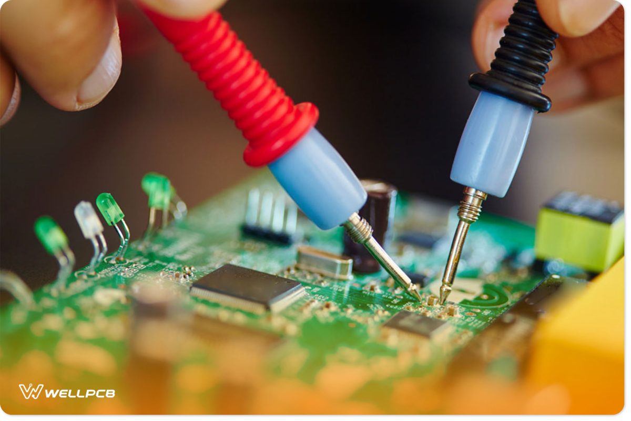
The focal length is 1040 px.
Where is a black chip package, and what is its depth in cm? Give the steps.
Pixel: (247, 290)
Endpoints: (193, 283), (303, 293)
Size in pixels = √((303 - 193)² + (293 - 283)²) = 110 px
Actual size ≈ 1.7 cm
Distance = focal length · actual size / size in pixels = 1040 · 1.7 / 110 = 16.1 cm
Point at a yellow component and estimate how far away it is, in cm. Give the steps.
Pixel: (586, 347)
Endpoints: (571, 412), (619, 259)
Size in pixels = √((619 - 571)² + (412 - 259)²) = 160 px
Actual size ≈ 2.2 cm
Distance = focal length · actual size / size in pixels = 1040 · 2.2 / 160 = 14.3 cm
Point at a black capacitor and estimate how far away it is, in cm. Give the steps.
Pixel: (376, 220)
Endpoints: (359, 272), (385, 182)
Size in pixels = √((385 - 359)² + (272 - 182)²) = 94 px
Actual size ≈ 1.6 cm
Distance = focal length · actual size / size in pixels = 1040 · 1.6 / 94 = 17.7 cm
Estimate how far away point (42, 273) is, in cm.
16.0
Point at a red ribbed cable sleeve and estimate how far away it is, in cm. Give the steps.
Pixel: (240, 84)
Endpoints: (145, 7), (293, 145)
Size in pixels = √((293 - 145)² + (145 - 7)²) = 202 px
Actual size ≈ 2.9 cm
Distance = focal length · actual size / size in pixels = 1040 · 2.9 / 202 = 14.9 cm
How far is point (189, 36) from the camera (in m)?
0.147
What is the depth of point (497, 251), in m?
0.200
